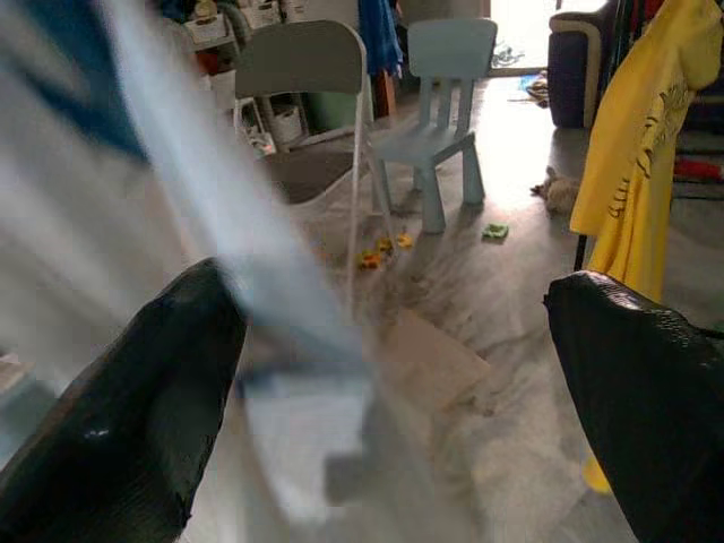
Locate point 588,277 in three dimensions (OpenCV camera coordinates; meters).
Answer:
(0.046, 0.002, 0.094)

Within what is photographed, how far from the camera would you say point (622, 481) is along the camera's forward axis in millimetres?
77

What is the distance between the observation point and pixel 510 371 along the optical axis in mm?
1065

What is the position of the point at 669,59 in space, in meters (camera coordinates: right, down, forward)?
(0.326, -0.221, 0.488)

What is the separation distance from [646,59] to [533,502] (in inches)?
28.85

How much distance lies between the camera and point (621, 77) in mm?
521

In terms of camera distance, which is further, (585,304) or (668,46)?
(668,46)

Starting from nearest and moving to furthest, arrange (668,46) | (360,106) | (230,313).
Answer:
1. (230,313)
2. (668,46)
3. (360,106)

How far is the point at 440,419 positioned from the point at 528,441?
7.12 inches

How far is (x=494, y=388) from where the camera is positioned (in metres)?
1.034

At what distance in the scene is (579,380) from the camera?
0.087 meters

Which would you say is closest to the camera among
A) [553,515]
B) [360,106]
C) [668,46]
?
[668,46]

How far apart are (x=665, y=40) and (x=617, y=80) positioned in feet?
0.183

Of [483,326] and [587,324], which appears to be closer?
[587,324]

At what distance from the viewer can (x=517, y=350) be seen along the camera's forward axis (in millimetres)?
1112

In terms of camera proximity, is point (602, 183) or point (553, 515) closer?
point (602, 183)

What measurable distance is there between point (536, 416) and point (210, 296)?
1.017m

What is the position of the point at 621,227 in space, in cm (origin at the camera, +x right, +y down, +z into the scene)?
(31.4, -4.8, 55.5)

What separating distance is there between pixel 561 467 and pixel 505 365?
25.8 cm

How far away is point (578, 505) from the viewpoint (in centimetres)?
82.1

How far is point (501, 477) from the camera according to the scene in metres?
0.875

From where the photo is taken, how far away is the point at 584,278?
0.307 ft
